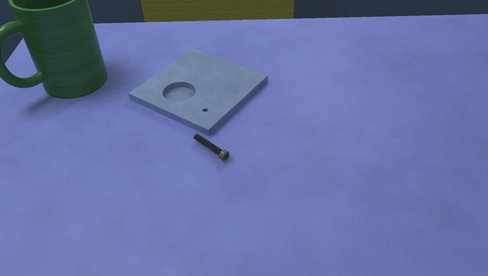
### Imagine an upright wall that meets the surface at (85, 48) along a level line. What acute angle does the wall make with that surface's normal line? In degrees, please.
90

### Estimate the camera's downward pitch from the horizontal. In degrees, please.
43

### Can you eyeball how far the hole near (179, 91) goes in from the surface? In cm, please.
0.7

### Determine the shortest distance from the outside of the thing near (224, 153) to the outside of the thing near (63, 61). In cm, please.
13.3

